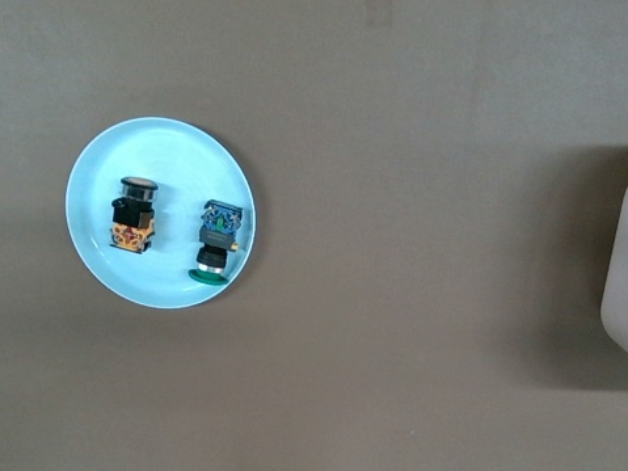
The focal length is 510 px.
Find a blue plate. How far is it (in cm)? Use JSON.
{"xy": [194, 172], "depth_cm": 49.2}
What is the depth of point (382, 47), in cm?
45.3
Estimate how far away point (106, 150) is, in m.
0.481
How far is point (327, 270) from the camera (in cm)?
52.4
